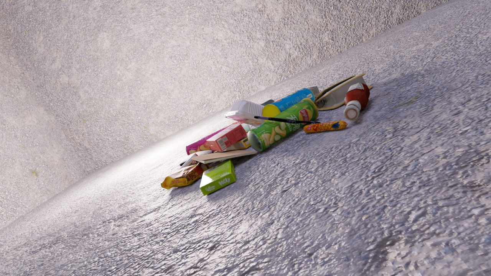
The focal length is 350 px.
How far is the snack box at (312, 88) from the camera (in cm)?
145.6
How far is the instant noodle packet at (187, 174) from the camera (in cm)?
107.2
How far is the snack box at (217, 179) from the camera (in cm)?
90.4
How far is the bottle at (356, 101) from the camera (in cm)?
88.7
